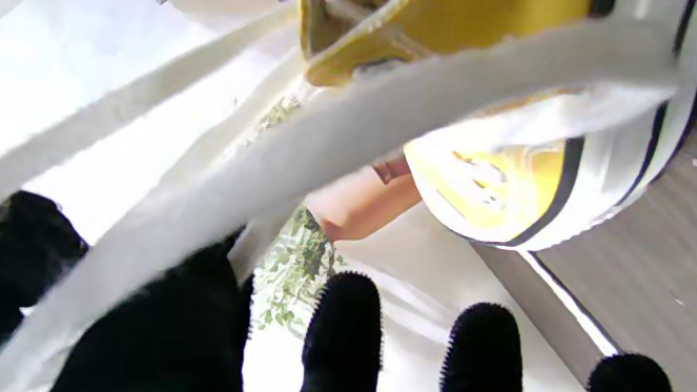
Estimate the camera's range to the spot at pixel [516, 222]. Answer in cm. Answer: About 16.7 centimeters from the camera.
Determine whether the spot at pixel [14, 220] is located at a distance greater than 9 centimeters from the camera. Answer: Yep.
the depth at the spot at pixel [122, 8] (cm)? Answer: I'd estimate 69.2 centimeters.
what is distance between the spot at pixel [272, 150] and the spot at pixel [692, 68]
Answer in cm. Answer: 8.6 centimeters
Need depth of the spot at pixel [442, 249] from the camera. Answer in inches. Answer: Roughly 20.1 inches.
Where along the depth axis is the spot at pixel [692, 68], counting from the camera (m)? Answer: 0.118 meters from the camera.
